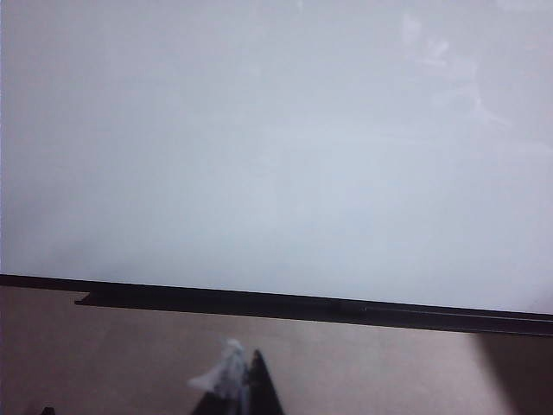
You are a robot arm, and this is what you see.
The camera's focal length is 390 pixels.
[request] Are my fingertips within 47 cm of the whiteboard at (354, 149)? Return JSON.
[reply] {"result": true}
